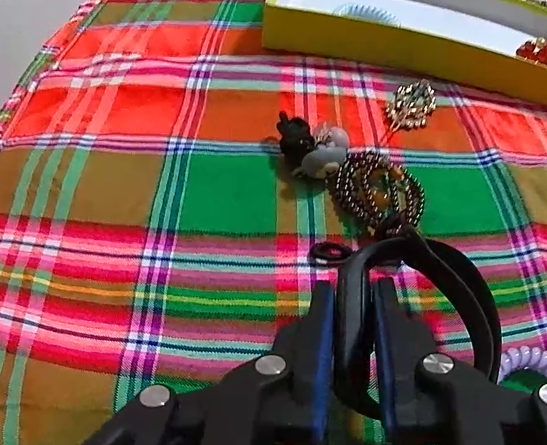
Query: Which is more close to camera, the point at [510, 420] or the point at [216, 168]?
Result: point at [510, 420]
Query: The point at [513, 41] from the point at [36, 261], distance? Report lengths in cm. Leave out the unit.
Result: 40.0
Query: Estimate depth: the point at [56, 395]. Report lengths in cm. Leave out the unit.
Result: 11.5
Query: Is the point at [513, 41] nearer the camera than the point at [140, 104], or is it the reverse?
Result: point at [140, 104]
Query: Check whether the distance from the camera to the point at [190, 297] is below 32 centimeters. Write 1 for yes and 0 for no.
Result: 1
